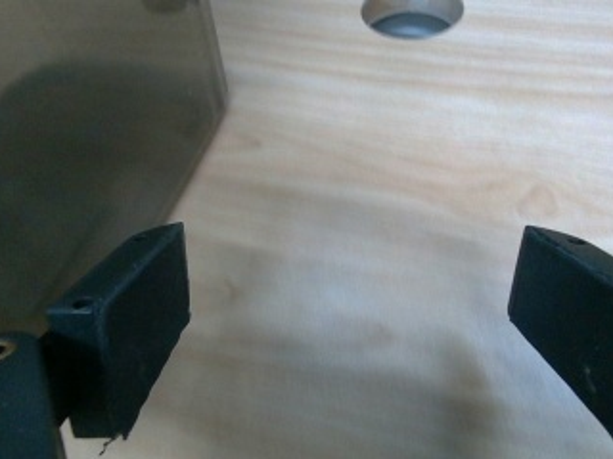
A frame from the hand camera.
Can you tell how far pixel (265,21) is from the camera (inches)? It's 8.5 inches away.
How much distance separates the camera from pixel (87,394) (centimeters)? That's 6.3 centimeters.
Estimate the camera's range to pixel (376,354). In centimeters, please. Around 12.1 centimeters.
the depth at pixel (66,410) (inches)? I'd estimate 2.5 inches.
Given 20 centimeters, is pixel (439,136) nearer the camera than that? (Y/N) Y
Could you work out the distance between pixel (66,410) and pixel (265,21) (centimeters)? The distance is about 20.5 centimeters.
